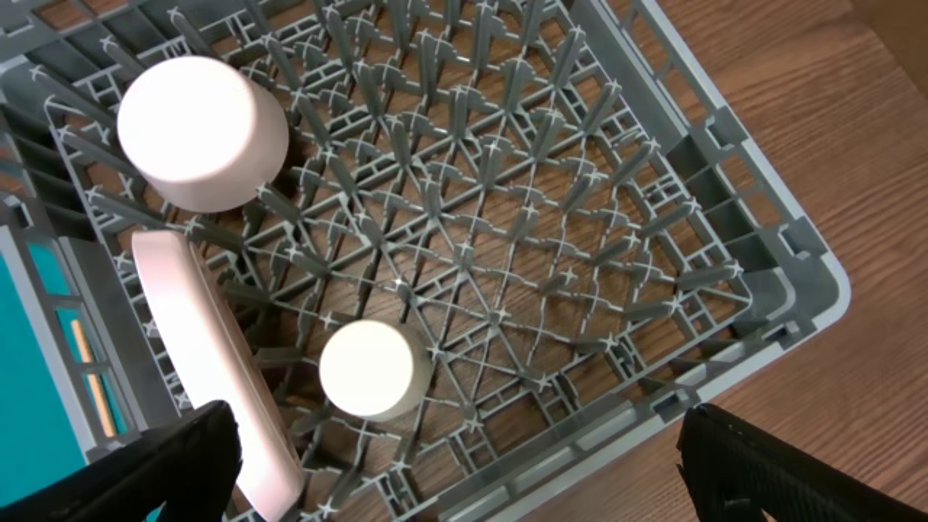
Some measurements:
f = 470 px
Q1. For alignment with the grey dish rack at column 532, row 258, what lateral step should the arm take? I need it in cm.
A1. right by 6.1

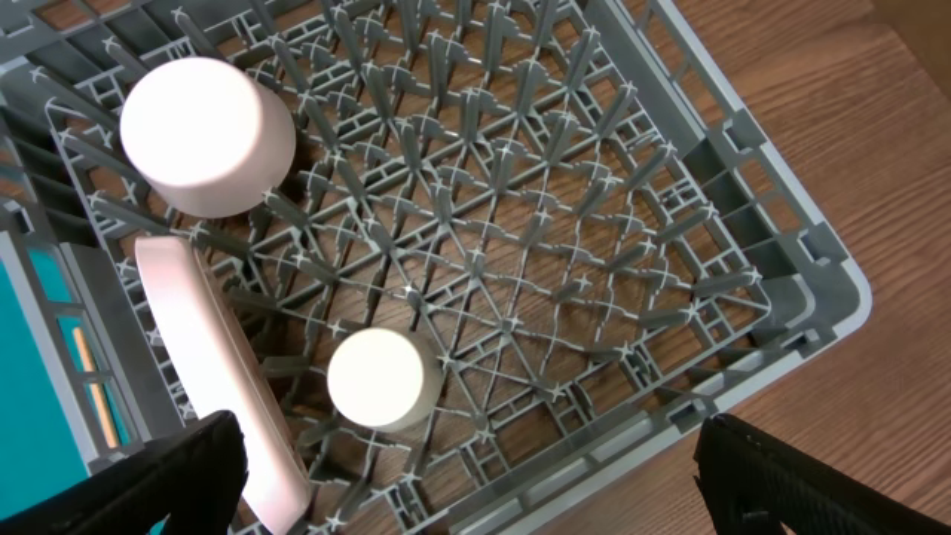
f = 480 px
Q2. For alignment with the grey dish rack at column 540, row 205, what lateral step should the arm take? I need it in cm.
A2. right by 5.4

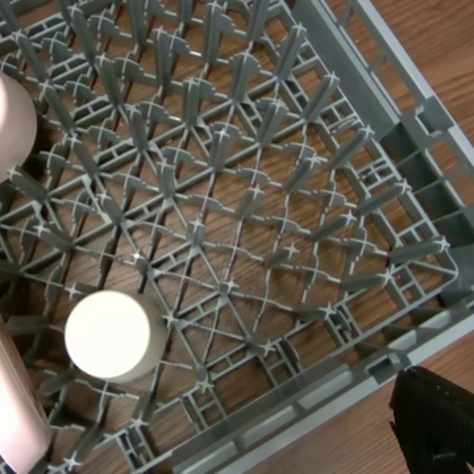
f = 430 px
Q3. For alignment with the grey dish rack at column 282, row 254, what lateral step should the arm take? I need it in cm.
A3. right by 7.8

